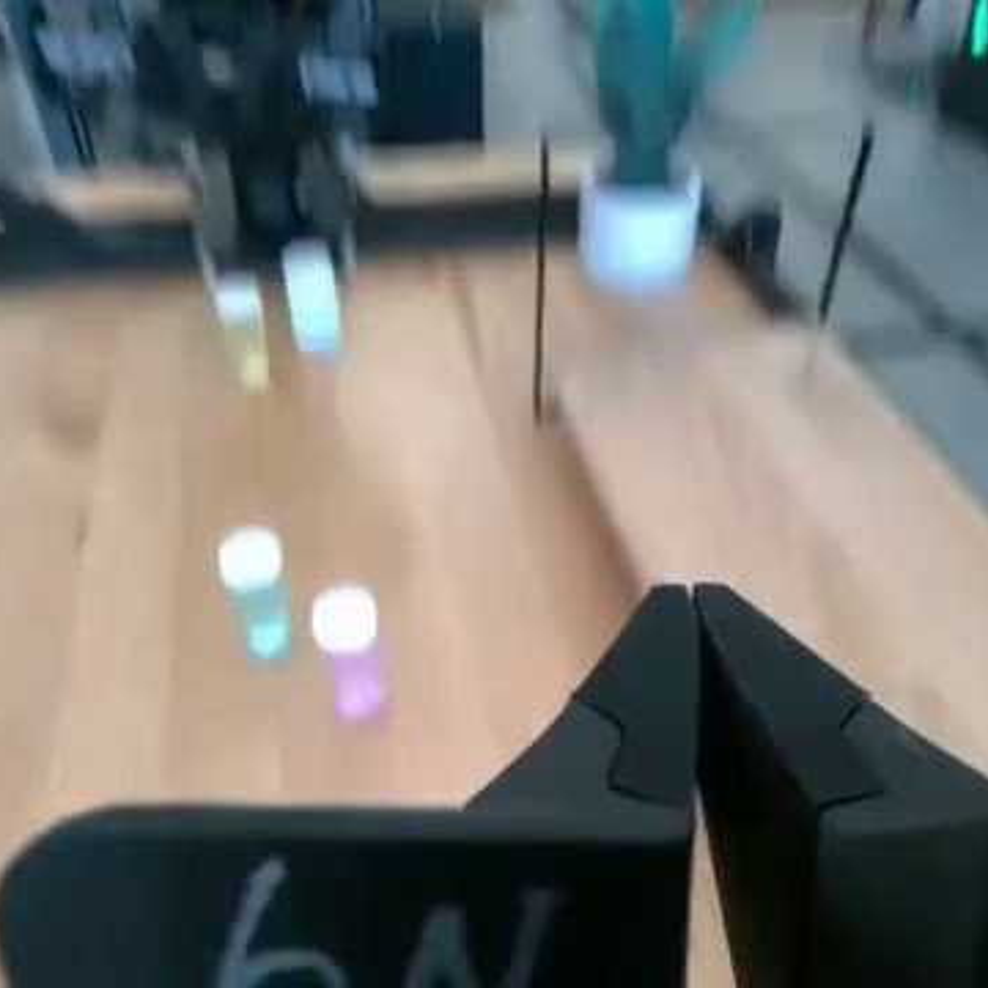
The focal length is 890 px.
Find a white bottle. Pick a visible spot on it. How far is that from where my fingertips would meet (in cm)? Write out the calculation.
Where the fingertips would meet: pixel (679, 640), depth ≈ 10.9 cm
White bottle: pixel (314, 306), depth ≈ 60.6 cm
Forward = object depth − fingertip depth = 60.6 − 10.9 = 49.7 cm
Right of the fingertips ≈ -20.3 cm
Down from the fingertips ≈ -14.5 cm
Distance = √(forward² + right² + down²) = √(49.7² + (-20.3)² + (-14.5)²) = 55.6 cm
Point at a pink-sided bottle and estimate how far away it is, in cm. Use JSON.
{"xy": [344, 607], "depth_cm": 37.2}
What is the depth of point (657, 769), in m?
0.063
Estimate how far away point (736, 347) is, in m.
0.578
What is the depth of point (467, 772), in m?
0.387
